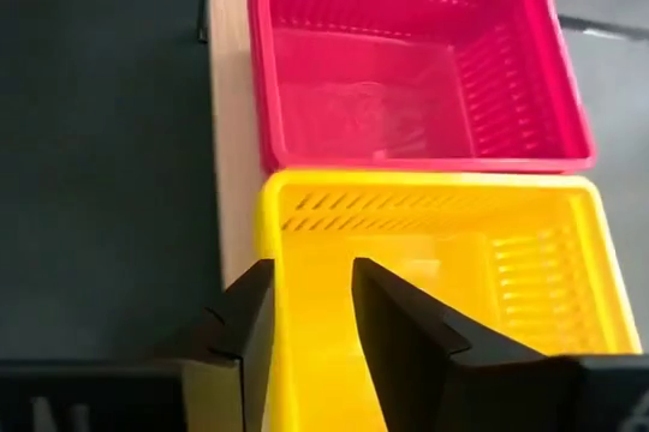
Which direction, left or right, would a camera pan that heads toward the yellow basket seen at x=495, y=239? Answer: Right
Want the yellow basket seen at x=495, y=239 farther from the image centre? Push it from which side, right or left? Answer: Left
